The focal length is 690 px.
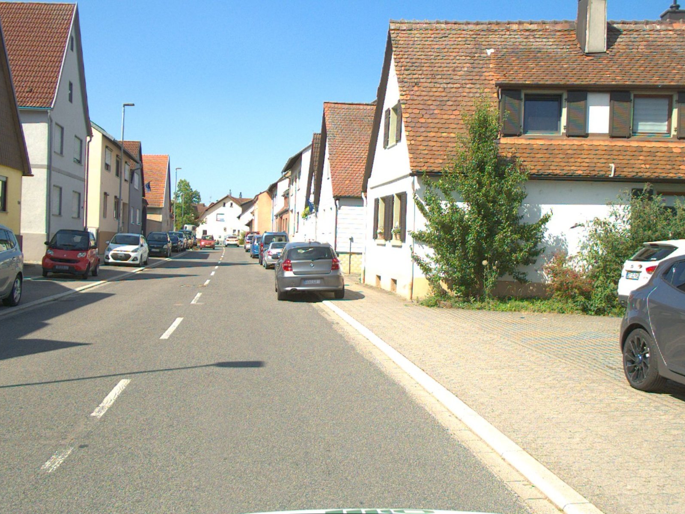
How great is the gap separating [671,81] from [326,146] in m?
20.5

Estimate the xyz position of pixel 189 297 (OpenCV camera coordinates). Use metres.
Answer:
(-3.82, 0.97, 17.30)

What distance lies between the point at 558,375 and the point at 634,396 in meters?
1.11

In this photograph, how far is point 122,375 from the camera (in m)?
7.53

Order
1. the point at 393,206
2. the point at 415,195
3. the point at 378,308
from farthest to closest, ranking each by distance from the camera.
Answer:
the point at 393,206 → the point at 415,195 → the point at 378,308

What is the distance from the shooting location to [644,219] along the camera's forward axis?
52.1 feet

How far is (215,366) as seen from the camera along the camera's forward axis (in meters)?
8.09

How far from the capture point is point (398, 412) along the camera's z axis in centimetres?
603

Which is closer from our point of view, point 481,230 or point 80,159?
point 481,230

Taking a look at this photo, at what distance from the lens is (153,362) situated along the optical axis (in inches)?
327

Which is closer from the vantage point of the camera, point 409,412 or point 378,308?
point 409,412

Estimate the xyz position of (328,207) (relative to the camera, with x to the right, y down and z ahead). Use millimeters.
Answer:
(-715, -2345, 34307)

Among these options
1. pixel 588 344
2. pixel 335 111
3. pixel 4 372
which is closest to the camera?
pixel 4 372

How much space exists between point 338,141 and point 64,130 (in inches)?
523

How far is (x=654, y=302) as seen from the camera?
709cm

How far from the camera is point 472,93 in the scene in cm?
1891

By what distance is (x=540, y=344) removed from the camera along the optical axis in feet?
32.5

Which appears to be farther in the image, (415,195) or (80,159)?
(80,159)

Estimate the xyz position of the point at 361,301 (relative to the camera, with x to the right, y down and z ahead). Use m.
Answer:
(0.46, 1.01, 16.50)

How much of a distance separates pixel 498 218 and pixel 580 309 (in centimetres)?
294

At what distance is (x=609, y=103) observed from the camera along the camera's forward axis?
1781 cm

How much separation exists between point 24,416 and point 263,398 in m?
2.04

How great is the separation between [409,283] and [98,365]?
1113cm
